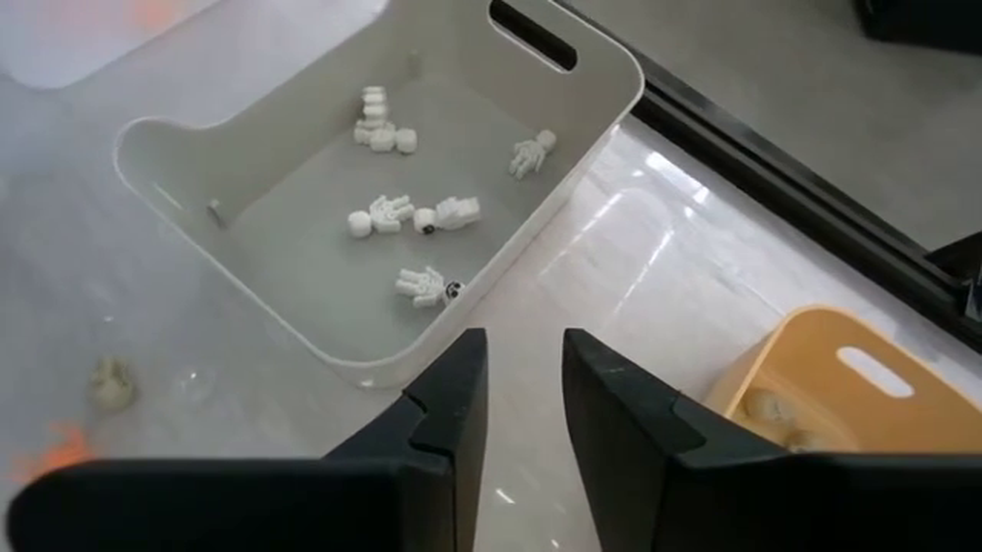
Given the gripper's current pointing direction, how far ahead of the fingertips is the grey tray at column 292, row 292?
~130 millimetres
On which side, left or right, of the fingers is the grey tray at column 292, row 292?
left
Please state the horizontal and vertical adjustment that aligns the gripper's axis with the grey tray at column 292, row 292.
107 millimetres left and 39 millimetres down
